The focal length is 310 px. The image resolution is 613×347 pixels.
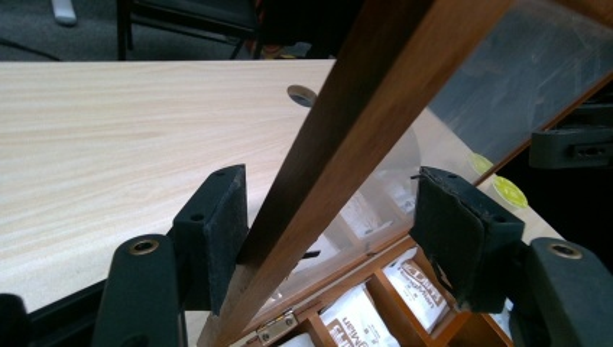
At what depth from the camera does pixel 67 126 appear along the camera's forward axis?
264 mm

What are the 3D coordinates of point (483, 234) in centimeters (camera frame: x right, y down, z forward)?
(3.9, 1.3, 6.8)

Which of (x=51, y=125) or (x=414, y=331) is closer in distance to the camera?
(x=414, y=331)

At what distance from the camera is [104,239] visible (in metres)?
0.22

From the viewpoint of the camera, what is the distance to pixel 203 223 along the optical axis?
0.07 metres

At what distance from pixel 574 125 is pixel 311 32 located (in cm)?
157.4

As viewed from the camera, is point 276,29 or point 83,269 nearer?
point 83,269

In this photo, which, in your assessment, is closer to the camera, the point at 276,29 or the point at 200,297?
the point at 200,297

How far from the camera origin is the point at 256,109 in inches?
14.90

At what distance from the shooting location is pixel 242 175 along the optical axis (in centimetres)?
9.3

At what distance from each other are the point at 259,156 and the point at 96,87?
6.76 inches

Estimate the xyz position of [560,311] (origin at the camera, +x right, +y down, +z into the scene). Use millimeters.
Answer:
(40, 22, 49)

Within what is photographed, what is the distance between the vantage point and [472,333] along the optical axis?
24.0 centimetres

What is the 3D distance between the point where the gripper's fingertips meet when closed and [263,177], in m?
0.21

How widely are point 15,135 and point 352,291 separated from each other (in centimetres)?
28.1

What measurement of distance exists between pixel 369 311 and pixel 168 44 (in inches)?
61.66

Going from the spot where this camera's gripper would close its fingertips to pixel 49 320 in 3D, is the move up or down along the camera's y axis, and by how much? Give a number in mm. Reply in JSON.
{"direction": "down", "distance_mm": 19}

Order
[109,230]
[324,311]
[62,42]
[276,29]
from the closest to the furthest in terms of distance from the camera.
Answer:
[324,311]
[109,230]
[62,42]
[276,29]

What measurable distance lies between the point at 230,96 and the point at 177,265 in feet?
1.09

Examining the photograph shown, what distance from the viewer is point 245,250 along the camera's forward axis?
0.285ft

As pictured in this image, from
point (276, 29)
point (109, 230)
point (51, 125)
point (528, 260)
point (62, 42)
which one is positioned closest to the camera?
point (528, 260)

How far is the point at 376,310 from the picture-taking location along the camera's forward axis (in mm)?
219

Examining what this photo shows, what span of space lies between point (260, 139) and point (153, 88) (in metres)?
0.12

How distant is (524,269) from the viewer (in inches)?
2.52

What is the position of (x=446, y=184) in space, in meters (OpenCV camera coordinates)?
(0.038, 0.003, 0.085)

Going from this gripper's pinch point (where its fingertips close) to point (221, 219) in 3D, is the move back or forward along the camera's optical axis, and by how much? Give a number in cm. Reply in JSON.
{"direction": "back", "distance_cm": 3.7}

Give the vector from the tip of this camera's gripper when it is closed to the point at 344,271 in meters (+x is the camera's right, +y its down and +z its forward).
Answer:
(0.017, 0.059, 0.102)
